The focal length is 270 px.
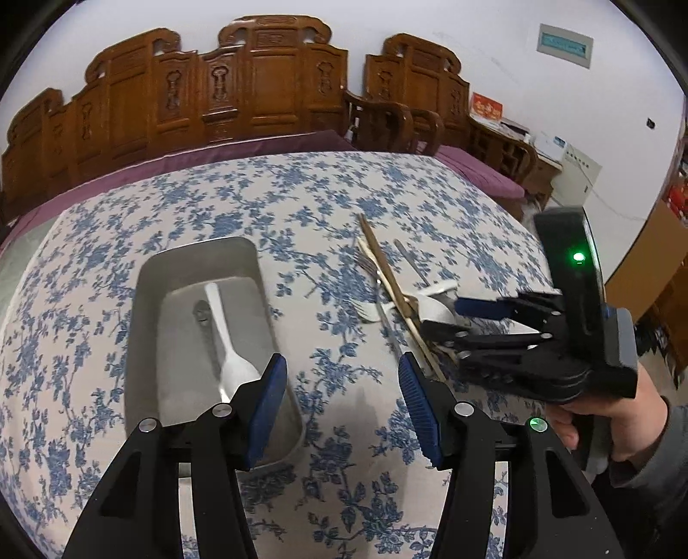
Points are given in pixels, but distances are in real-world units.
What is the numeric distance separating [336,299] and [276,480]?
0.18 meters

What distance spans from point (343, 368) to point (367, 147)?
94.1cm

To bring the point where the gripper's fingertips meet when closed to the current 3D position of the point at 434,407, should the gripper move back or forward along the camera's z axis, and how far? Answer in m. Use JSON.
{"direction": "back", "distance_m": 0.055}

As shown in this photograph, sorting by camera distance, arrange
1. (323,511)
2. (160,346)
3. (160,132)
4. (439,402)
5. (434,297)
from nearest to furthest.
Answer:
(439,402) → (323,511) → (160,346) → (434,297) → (160,132)

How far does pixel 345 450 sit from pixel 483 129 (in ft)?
5.44

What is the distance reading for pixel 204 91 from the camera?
78.4 centimetres

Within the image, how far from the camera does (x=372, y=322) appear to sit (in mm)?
263

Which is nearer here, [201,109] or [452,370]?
[452,370]

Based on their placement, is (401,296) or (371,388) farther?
(401,296)

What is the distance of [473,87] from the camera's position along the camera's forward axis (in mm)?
1142

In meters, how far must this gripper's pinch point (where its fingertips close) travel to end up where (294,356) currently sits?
0.11

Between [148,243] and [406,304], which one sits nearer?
[406,304]

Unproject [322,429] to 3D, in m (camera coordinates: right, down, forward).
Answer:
(-0.016, 0.107, 0.186)

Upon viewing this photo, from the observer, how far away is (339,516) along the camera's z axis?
13.9cm

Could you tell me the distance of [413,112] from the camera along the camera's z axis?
30.27 inches

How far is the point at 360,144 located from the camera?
0.96 meters

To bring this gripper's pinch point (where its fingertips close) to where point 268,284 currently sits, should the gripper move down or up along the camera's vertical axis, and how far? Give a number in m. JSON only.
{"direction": "up", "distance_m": 0.044}

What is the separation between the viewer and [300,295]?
275mm

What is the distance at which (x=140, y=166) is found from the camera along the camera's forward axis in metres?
0.77

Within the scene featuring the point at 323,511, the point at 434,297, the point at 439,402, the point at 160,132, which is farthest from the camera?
the point at 160,132

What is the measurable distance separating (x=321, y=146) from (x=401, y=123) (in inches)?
14.88

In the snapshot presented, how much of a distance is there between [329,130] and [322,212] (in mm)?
959

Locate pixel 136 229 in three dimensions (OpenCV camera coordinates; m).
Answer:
(-0.334, -0.102, 0.322)

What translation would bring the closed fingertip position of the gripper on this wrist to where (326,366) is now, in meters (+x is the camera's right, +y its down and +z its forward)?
(-0.014, 0.029, 0.094)

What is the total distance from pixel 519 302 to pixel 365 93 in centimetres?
134.7

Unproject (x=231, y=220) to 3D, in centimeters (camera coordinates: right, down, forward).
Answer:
(-16.3, -10.6, 35.3)

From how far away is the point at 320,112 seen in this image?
3.385 feet
